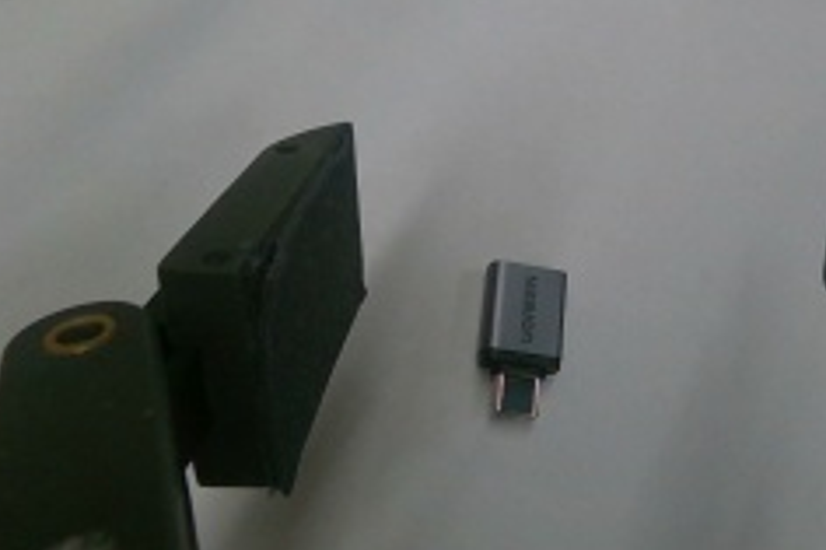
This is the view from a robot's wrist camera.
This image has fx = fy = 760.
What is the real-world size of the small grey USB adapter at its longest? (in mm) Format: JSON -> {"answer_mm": 25}
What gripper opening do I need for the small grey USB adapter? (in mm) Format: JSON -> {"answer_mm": 14}
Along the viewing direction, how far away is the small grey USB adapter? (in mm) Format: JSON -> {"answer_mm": 131}
